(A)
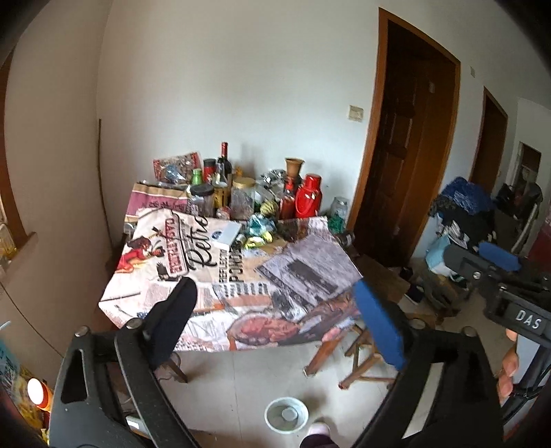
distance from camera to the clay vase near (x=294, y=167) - 85.7 cm
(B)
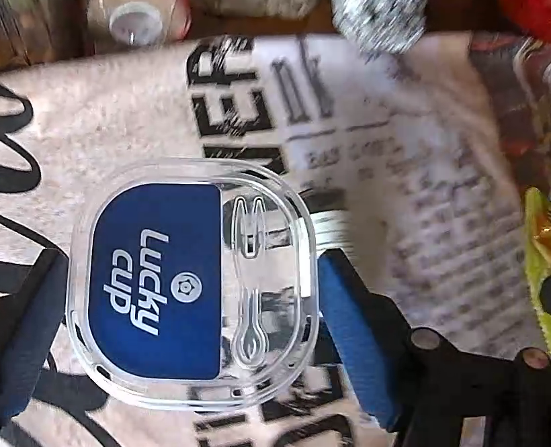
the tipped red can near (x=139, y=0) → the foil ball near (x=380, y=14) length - 13.7 cm
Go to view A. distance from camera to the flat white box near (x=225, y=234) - 70.0 cm
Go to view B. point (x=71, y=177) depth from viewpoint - 17.8 cm
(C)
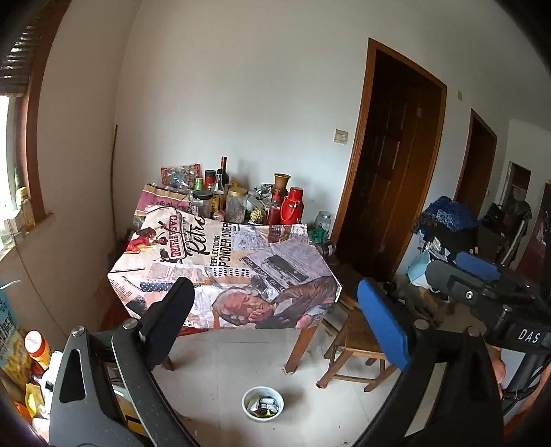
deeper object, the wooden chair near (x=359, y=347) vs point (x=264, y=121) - point (x=264, y=121)
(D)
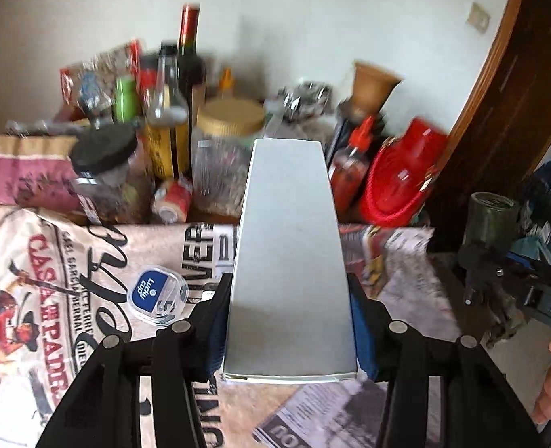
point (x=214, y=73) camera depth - 45.7 cm
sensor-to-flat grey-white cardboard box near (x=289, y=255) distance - 11.0 cm
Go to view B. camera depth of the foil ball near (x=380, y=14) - 21.2 cm
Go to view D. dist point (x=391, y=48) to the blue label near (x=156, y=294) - 67.0 cm
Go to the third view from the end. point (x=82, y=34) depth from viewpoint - 17.6 cm
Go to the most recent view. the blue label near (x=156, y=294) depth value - 26.5 cm
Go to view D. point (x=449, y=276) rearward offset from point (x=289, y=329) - 59.5 cm
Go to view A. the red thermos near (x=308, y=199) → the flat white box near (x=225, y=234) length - 34.0 cm
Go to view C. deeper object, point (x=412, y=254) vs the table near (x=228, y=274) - point (x=412, y=254)
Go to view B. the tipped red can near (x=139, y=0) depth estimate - 16.7 cm
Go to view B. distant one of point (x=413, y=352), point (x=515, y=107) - point (x=515, y=107)
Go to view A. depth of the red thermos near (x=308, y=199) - 81.2 cm
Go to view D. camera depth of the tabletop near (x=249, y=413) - 19.8 cm
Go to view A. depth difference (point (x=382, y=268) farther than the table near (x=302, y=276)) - 46.9 cm
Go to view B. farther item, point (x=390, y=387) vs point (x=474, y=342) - point (x=474, y=342)
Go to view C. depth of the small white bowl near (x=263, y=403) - 71.2 cm
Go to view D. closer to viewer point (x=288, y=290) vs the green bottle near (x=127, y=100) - point (x=288, y=290)
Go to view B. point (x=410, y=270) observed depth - 21.0 cm
